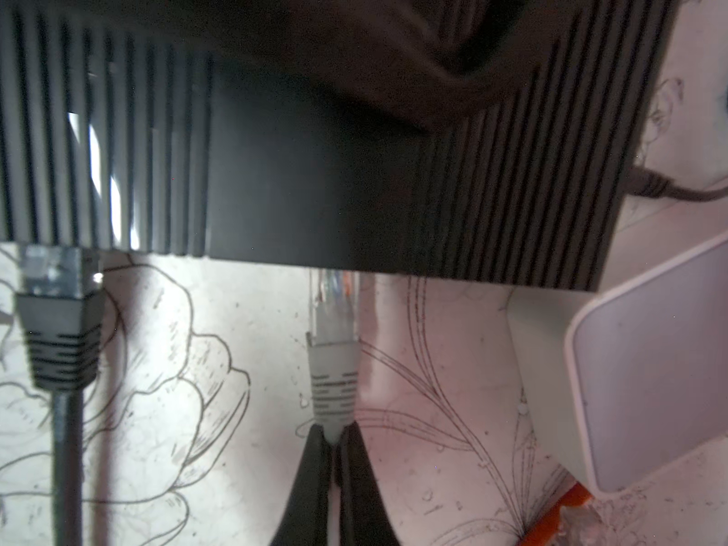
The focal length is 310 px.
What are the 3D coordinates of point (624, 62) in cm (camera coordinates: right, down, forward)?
(5.0, -3.9, 6.5)

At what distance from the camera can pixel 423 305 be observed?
10.0 cm

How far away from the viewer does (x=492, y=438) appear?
0.398 feet

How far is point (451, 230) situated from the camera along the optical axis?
0.215 ft

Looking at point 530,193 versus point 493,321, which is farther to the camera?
point 493,321

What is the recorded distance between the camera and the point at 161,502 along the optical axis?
9.2 centimetres

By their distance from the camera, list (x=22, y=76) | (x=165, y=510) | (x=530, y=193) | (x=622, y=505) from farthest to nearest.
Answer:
(x=622, y=505), (x=165, y=510), (x=530, y=193), (x=22, y=76)

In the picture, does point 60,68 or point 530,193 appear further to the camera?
point 530,193

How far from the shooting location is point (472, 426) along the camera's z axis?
0.118m

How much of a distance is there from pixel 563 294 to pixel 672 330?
0.035 m

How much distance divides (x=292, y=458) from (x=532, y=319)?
0.282 feet

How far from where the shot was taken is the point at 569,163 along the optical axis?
0.231ft

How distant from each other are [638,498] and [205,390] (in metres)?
0.189

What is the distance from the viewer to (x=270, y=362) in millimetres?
91

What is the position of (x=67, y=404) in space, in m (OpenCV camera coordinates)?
(-0.073, 0.030, 0.068)

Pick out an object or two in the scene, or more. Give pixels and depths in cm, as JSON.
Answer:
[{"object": "grey plug", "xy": [333, 360], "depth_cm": 7.8}, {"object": "black plug", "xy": [58, 321], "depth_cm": 6.1}]

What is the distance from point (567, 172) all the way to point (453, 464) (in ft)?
0.327

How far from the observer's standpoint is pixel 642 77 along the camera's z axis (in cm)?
6.8
